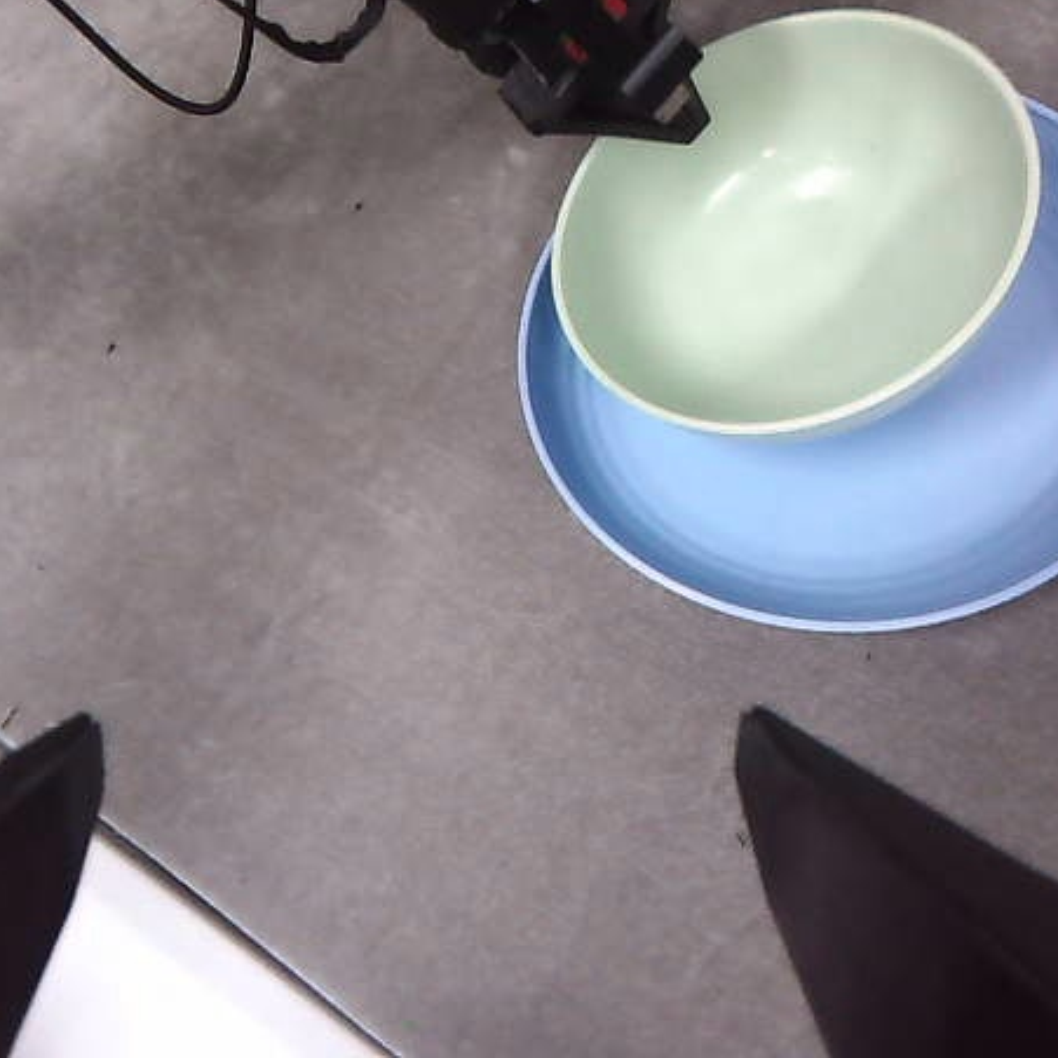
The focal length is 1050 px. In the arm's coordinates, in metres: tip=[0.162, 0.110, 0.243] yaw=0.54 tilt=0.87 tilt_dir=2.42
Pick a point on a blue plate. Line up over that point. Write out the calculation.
Blue plate: at (934, 512)
Going straight down, the gripper lands at: (670, 901)
Gap right in the image ≈ 0.091 m
Gap up in the image ≈ 0.111 m
Image right, in the arm's axes = (cos(yaw), sin(yaw)) = (cos(0.54), sin(0.54)) = (0.858, 0.514)
Image up, in the arm's axes = (-sin(yaw), cos(yaw)) = (-0.514, 0.858)
Move = gap right × image right + gap up × image up = 0.091 × (0.858, 0.514) + 0.111 × (-0.514, 0.858) = (0.021, 0.142) m
Target = tip + move = (0.162, 0.110) + (0.021, 0.142) = (0.183, 0.252) m
Length of the move = √(0.021² + 0.142²) = 0.144 m
Lined up before moving (within 0.02 m)? 0.144 ≥ 0.02, so no
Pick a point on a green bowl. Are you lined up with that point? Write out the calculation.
Green bowl: at (772, 277)
Going straight down, the gripper lands at: (670, 901)
Gap right in the image ≈ 0.054 m
Gap up in the image ≈ 0.196 m
Image right, in the arm's axes = (cos(yaw), sin(yaw)) = (cos(0.54), sin(0.54)) = (0.858, 0.514)
Image up, in the arm's axes = (-sin(yaw), cos(yaw)) = (-0.514, 0.858)
Move = gap right × image right + gap up × image up = 0.054 × (0.858, 0.514) + 0.196 × (-0.514, 0.858) = (-0.054, 0.196) m
Target = tip + move = (0.162, 0.110) + (-0.054, 0.196) = (0.108, 0.306) m
Length of the move = √((-0.054)² + 0.196²) = 0.203 m
Lined up (within 0.02 m)? 0.203 ≥ 0.02, so no
